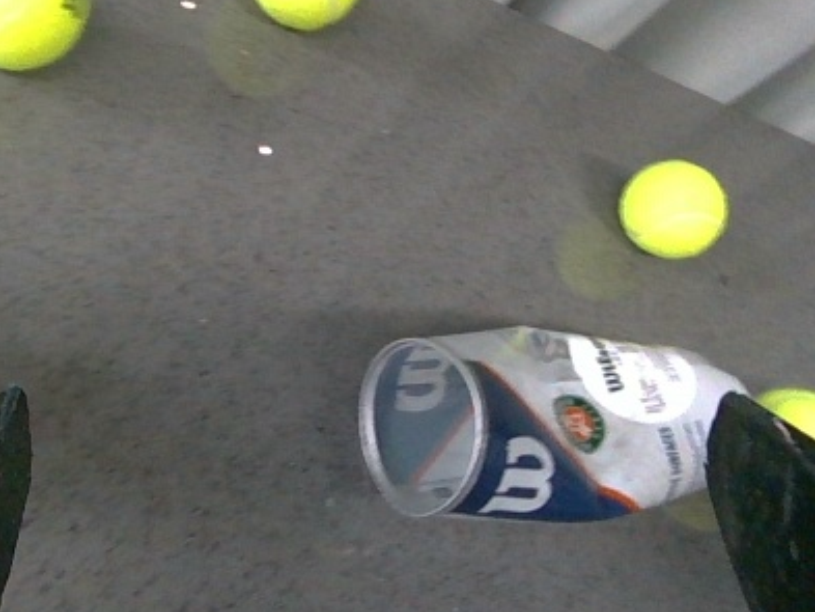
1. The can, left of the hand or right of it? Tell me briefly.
Compared with the jaws, the can is off to the right.
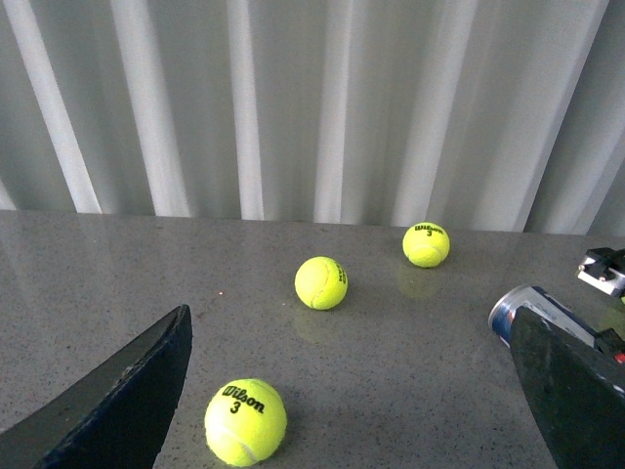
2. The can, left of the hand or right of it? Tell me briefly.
Compared with the jaws, the can is off to the right.
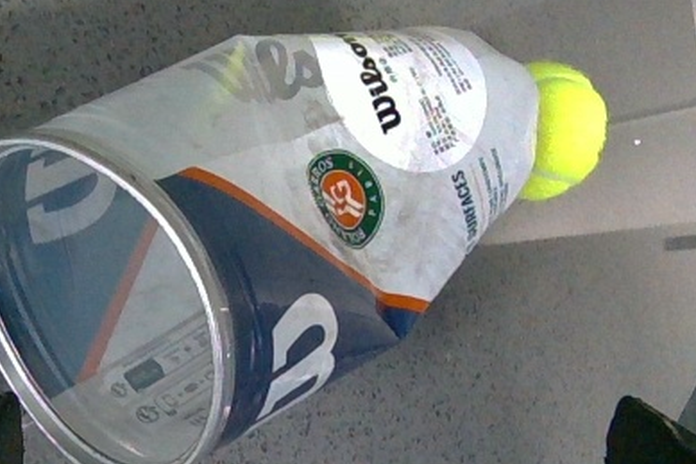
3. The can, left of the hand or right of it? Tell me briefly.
Compared with the jaws, the can is off to the left.
